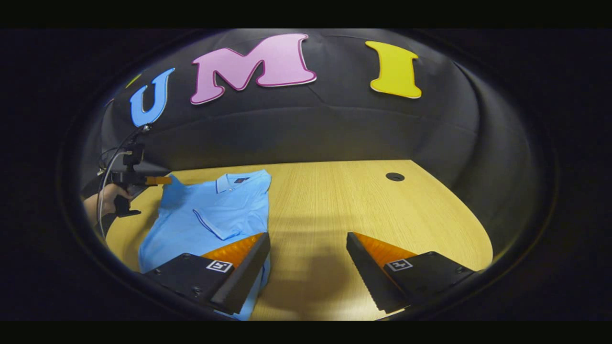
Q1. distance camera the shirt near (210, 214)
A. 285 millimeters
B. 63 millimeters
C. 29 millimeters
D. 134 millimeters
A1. A

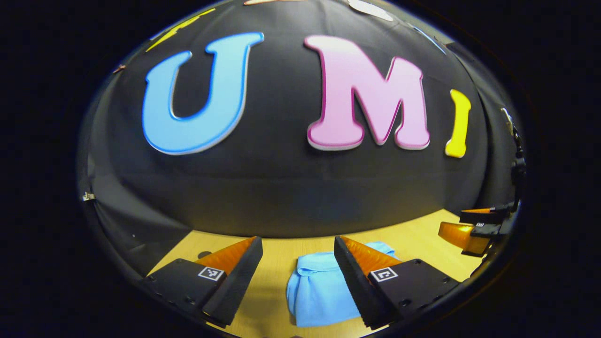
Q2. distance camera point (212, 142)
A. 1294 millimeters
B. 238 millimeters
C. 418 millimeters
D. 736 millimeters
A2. B

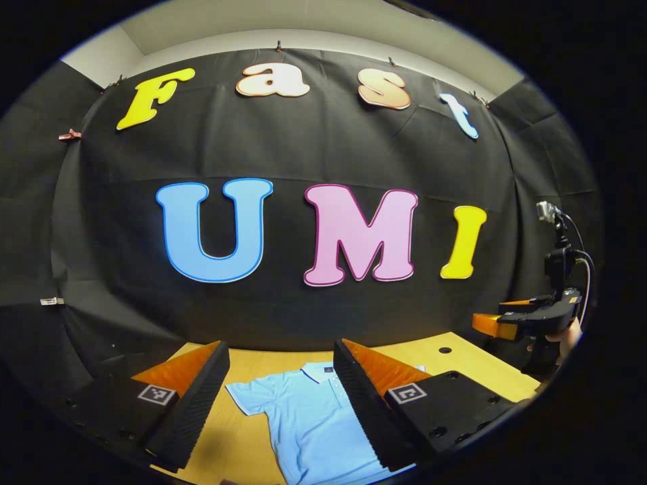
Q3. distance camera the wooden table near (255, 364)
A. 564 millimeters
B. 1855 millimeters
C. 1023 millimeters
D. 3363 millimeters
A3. A

